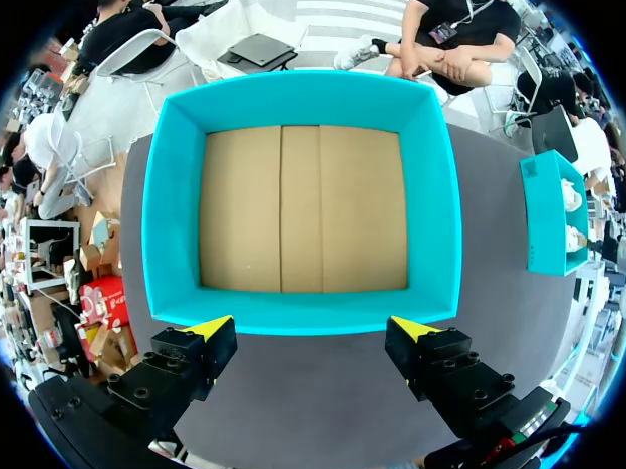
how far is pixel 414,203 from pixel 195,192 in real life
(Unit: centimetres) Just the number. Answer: 36
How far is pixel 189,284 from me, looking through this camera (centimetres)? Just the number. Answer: 29
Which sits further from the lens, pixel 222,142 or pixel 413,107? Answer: pixel 222,142
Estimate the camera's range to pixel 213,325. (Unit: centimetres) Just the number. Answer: 9
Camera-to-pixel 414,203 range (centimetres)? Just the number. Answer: 31
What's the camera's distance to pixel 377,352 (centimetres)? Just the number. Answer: 34
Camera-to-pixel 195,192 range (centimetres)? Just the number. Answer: 32
